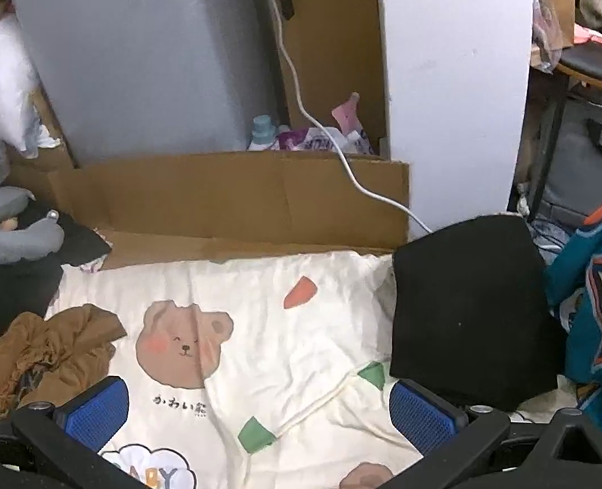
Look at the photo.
1. Taking depth into account, what's the distance between the grey appliance at (148, 33) and the flattened cardboard sheet at (232, 207)?
[a] 415 millimetres
[b] 694 millimetres
a
2. How far back from the lens is the crumpled brown garment at (41, 358)?
[a] 399 millimetres
[b] 658 millimetres
[c] 1086 millimetres
b
3. Say the depth of the spot at (573, 22).
[a] 818 millimetres
[b] 398 millimetres
[c] 571 millimetres
[d] 1173 millimetres
c
4. Could you work out the distance between the crumpled brown garment at (41, 358) and the cream bear-print blanket at (260, 308)?
[a] 1173 millimetres
[b] 438 millimetres
[c] 717 millimetres
b
